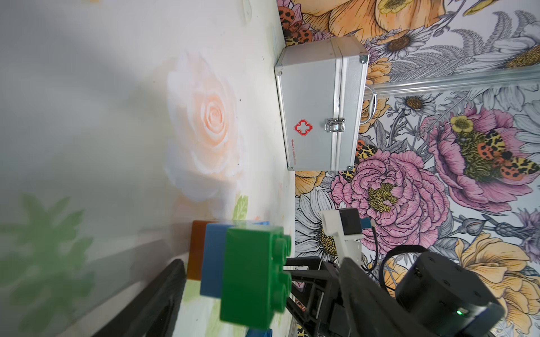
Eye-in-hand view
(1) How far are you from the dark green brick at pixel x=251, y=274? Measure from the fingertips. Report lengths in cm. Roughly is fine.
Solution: 3
